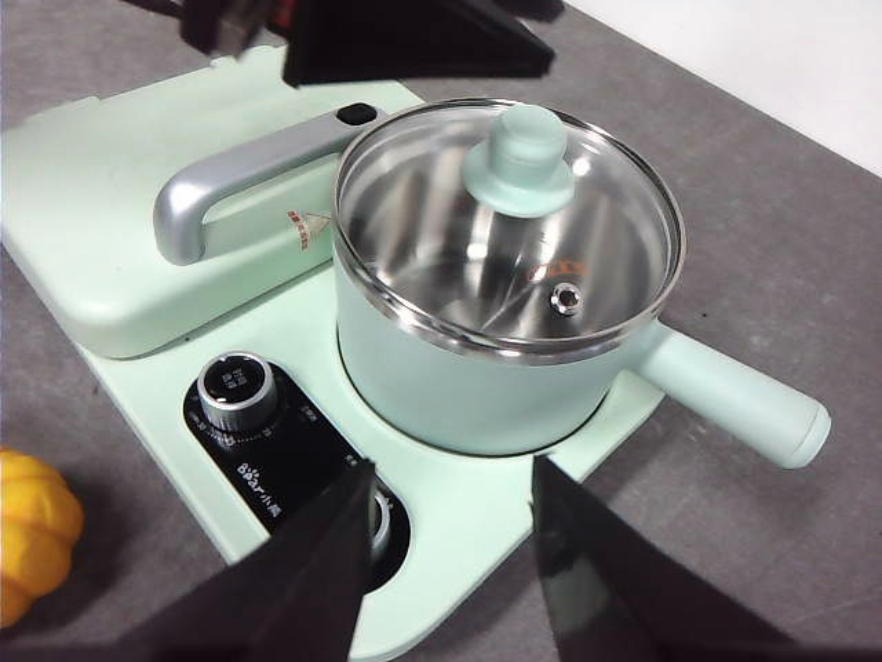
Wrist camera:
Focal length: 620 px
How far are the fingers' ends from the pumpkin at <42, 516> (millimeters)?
Approximately 235 millimeters
